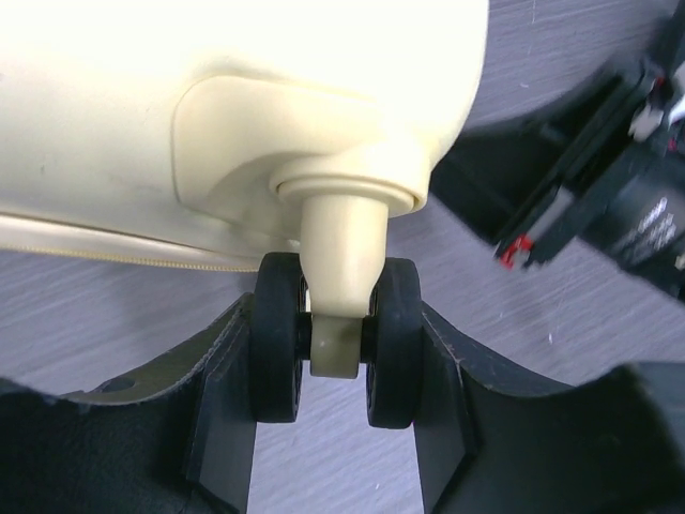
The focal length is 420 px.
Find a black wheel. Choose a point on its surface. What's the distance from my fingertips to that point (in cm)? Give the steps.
Where the fingertips would meet: at (334, 311), depth: about 14.9 cm
Black wheel: at (393, 331), depth: about 11.7 cm
Forward = object depth - fingertip depth = 11.7 - 14.9 = -3.2 cm
Right of the fingertips: about 1.7 cm
Down from the fingertips: about 0.2 cm
Total distance = sqrt(forward^2 + right^2 + down^2) = sqrt((-3.2)^2 + 1.7^2 + 0.2^2) = 3.6 cm
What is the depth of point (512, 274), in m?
0.36
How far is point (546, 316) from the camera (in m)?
0.37
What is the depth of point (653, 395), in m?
0.04
